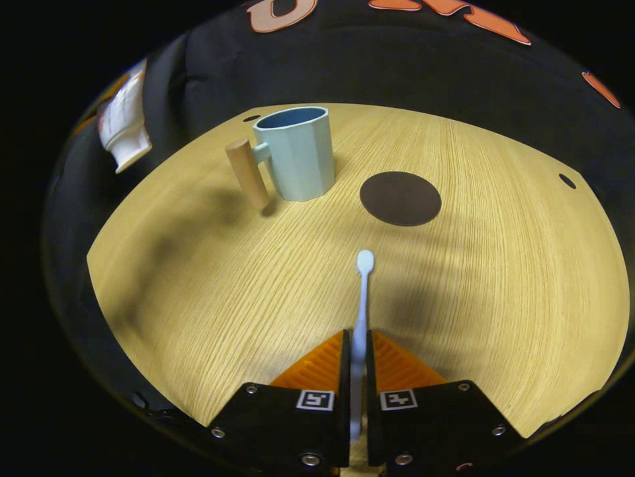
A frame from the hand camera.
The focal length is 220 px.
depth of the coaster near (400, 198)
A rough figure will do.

Approximately 22 centimetres.

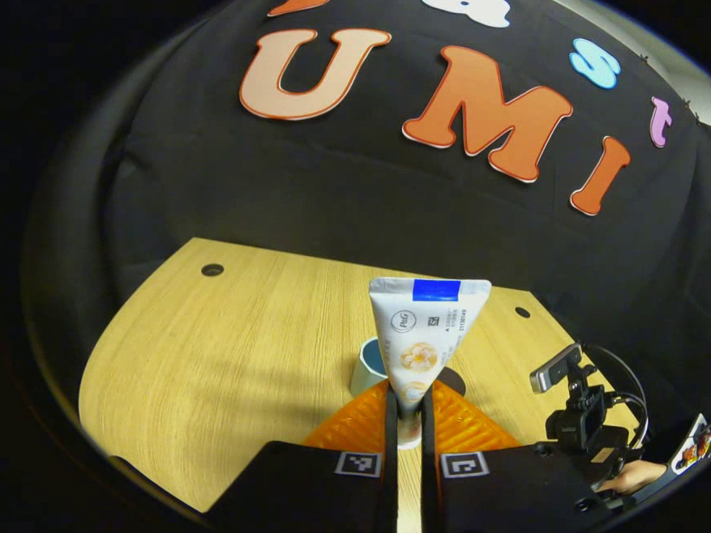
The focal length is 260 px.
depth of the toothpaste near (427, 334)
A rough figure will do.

Approximately 9 centimetres.

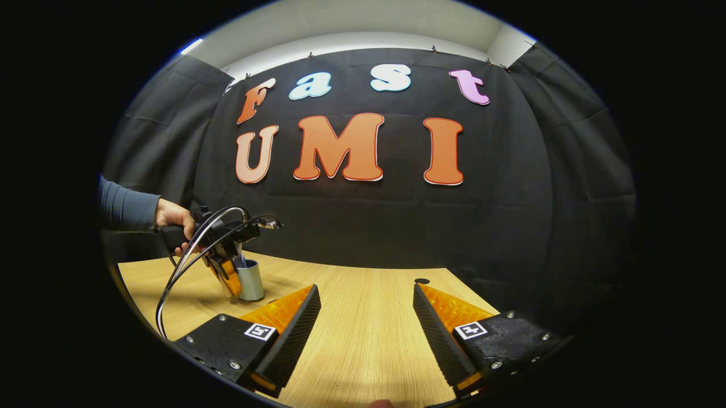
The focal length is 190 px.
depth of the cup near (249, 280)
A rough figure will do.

Approximately 33 centimetres.

